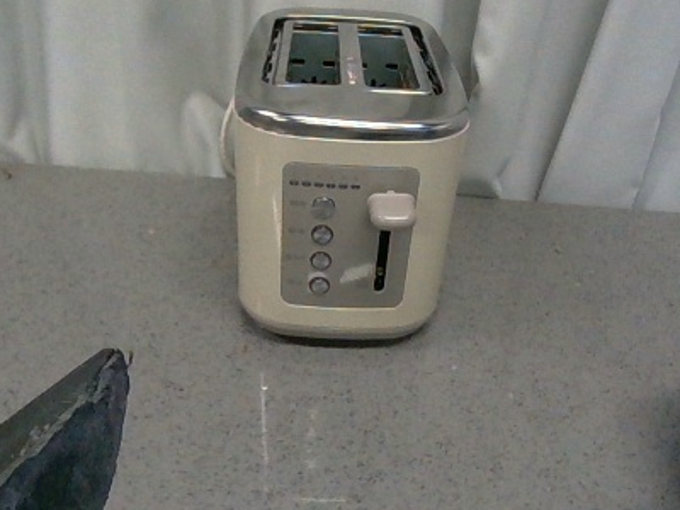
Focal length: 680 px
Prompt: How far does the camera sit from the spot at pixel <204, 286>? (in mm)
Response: 551 millimeters

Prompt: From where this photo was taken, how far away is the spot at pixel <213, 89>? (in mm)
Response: 669 millimeters

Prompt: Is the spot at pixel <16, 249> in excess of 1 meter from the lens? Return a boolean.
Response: False

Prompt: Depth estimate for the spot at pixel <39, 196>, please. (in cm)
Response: 66.4 centimeters

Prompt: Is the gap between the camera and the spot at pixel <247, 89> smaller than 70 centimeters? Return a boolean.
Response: True

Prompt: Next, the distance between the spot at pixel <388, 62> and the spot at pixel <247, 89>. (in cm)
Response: 14.7 centimeters

